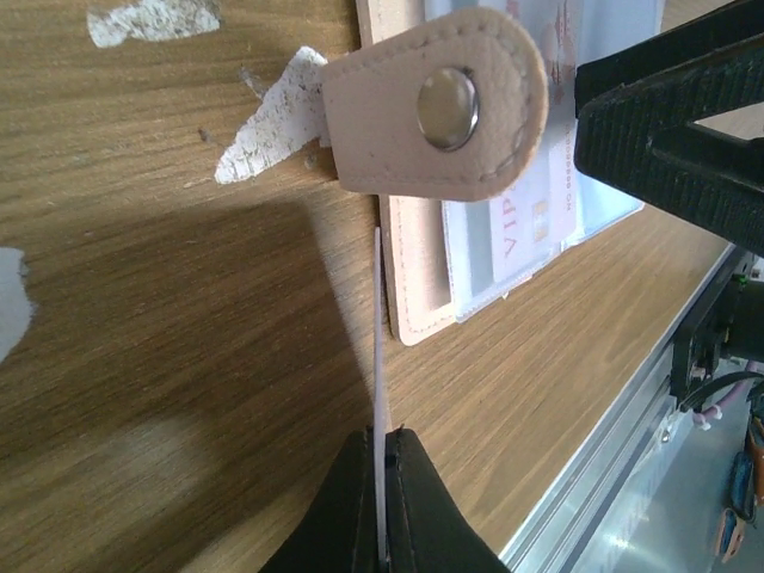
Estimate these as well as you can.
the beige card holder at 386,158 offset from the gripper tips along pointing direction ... 0.006 meters
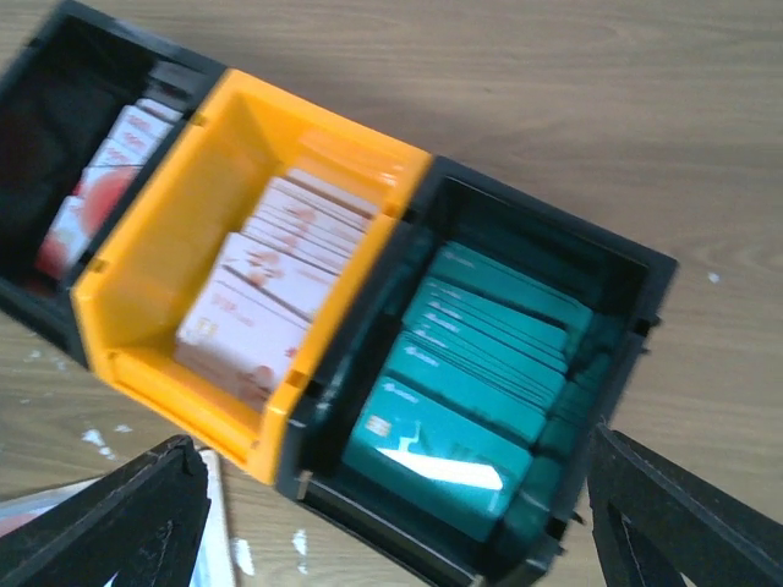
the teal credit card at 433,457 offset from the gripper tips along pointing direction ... 0.116 meters
